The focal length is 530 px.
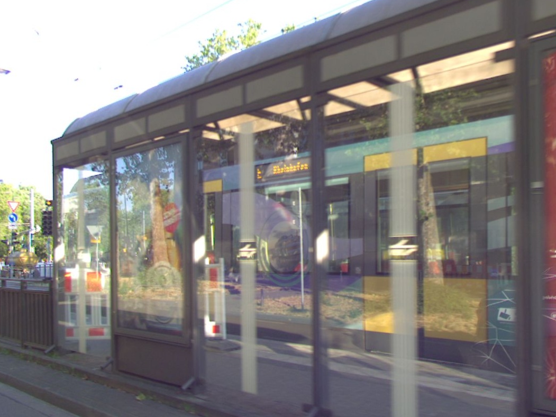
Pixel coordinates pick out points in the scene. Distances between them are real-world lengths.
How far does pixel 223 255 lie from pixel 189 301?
0.49 m

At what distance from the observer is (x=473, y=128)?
563 centimetres

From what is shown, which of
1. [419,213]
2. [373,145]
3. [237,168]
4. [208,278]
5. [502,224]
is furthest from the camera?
[373,145]

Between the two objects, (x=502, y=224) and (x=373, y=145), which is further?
(x=373, y=145)

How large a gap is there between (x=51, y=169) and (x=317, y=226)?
411 cm

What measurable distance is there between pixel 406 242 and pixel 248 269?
1388 millimetres

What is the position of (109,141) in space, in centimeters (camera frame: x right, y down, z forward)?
(-173, -66, 551)

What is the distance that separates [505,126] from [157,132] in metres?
3.45

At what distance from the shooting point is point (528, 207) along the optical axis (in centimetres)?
273

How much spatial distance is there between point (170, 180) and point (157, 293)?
3.31ft

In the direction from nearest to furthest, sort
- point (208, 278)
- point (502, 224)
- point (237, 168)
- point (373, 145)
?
point (237, 168) → point (208, 278) → point (502, 224) → point (373, 145)

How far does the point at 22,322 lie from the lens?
22.6ft

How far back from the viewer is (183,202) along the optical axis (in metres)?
4.67

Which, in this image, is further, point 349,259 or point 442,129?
point 349,259

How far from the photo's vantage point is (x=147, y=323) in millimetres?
9544

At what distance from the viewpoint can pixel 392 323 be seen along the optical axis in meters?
6.01

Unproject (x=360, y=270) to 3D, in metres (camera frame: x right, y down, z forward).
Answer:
(1.08, 0.79, 6.86)

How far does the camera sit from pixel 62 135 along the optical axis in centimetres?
633

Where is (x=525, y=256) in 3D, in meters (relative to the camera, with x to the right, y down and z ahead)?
(1.25, 0.24, 2.65)

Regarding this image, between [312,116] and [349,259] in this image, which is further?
[349,259]

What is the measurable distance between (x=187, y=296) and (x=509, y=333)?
3.21 meters

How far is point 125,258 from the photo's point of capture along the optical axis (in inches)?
209

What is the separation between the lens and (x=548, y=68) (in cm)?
264
